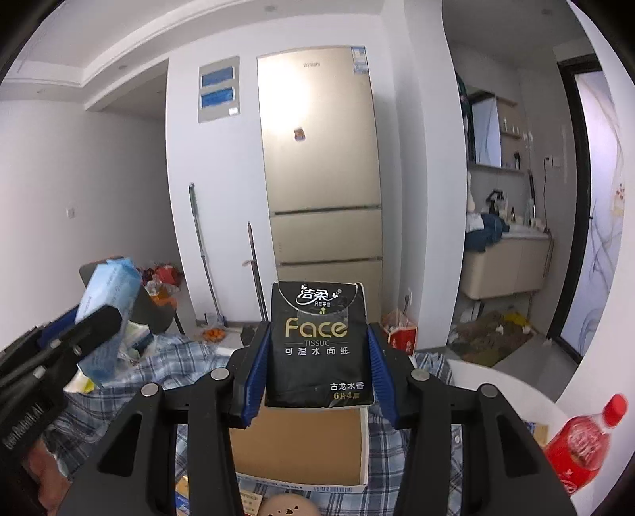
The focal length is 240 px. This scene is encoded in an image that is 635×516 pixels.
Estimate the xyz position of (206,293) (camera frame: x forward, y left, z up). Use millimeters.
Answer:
(1833, 896, -231)

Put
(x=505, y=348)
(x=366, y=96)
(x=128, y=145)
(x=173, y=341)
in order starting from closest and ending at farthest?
1. (x=173, y=341)
2. (x=366, y=96)
3. (x=505, y=348)
4. (x=128, y=145)

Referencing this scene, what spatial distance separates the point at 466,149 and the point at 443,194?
28.63 inches

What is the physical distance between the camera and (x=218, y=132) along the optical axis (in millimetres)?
1418

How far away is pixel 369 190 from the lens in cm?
103.6

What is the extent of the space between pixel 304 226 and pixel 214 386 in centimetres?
106.4

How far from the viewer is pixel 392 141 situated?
141.5 cm

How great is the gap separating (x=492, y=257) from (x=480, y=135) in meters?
1.033

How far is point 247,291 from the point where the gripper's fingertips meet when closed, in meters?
1.765

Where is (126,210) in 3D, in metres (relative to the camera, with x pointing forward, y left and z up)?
(2.272, 2.327, 0.664)

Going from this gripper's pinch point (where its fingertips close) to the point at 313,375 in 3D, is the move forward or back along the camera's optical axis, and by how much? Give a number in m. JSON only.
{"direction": "back", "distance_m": 0.031}

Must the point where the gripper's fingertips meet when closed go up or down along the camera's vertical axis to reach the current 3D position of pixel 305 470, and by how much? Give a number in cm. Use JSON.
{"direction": "down", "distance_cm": 25.4}

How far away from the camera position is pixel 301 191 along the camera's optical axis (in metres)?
1.059

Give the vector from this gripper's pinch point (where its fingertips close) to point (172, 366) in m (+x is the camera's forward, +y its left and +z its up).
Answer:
(0.305, 0.317, -0.185)

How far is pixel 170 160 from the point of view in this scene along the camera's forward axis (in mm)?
1492

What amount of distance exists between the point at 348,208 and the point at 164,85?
8.166ft

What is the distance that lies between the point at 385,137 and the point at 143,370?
1693 mm

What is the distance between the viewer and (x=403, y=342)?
1347 mm

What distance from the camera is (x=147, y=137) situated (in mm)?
2393

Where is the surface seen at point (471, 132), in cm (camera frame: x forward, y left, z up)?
(139.1, -118.8, 101.6)

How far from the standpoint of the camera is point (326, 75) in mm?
860

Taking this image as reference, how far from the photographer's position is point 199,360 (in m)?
0.489

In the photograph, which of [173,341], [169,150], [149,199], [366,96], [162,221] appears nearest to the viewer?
[173,341]

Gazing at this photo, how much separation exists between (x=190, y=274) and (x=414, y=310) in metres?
1.679

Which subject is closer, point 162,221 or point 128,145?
point 128,145

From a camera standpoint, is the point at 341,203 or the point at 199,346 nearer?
the point at 199,346

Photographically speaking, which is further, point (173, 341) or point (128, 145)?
point (128, 145)
